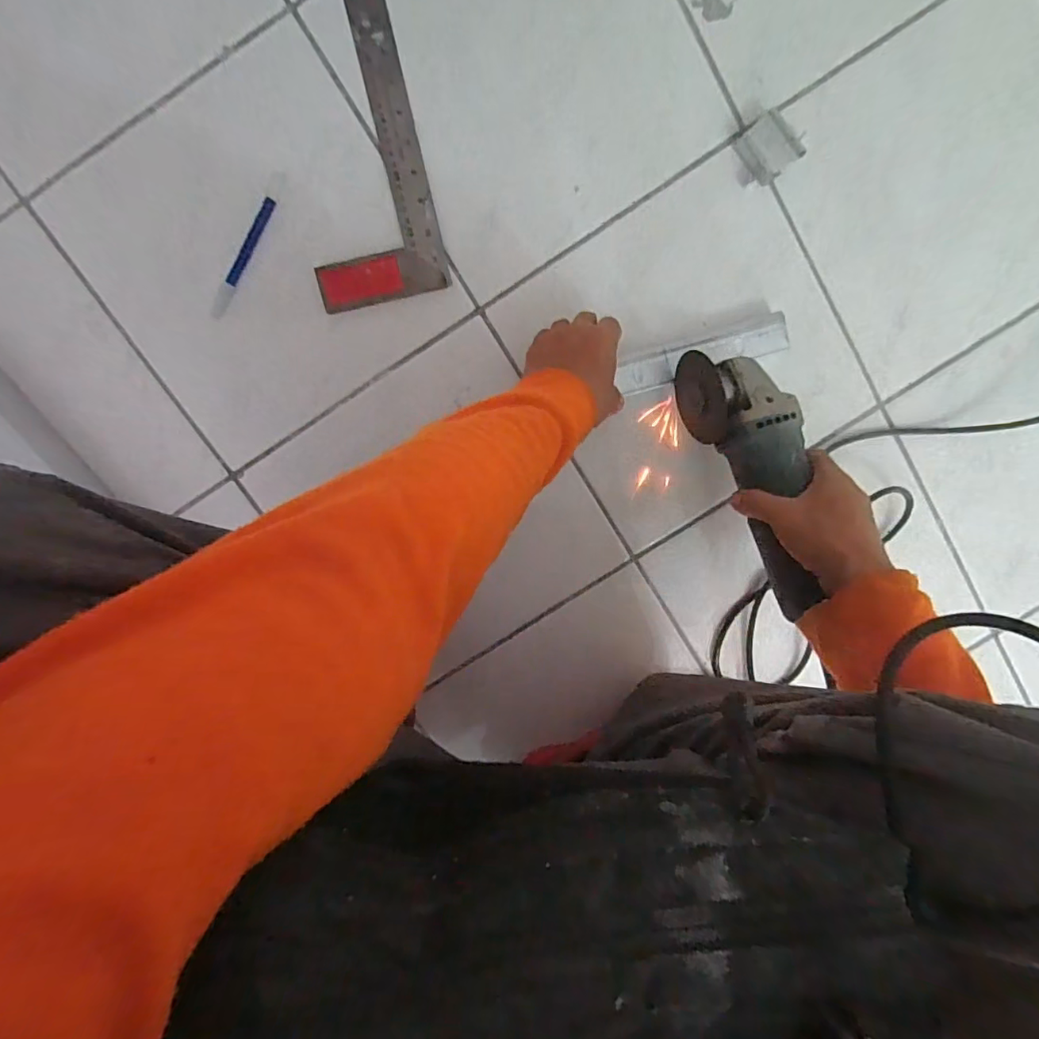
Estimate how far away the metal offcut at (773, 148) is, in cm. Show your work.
Opposite edges: (743, 180), (798, 135)
Physical span across the view ≈ 6.8 cm
Apparent span = √((798 − 743)² + (180 − 135)²) = 71 px
Focal length ≈ 520 px
Depth = focal length × physical span ÷ apparent span = 520 × 6.8 ÷ 71 = 49.8 cm
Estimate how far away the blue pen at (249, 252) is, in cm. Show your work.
Opposite edges: (283, 173), (215, 318)
Physical span across the view ≈ 15.2 cm
Apparent span = √((283 − 215)² + (318 − 173)²) = 160 px
Depth = focal length × physical span ÷ apparent span = 520 × 15.2 ÷ 160 = 49.4 cm
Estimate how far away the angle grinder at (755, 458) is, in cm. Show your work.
Opposite edges: (691, 350), (822, 600)
Physical span across the view ≈ 26.0 cm
Apparent span = √((822 − 691)² + (600 − 350)²) = 282 px
Depth = focal length × physical span ÷ apparent span = 520 × 26.0 ÷ 282 = 47.9 cm
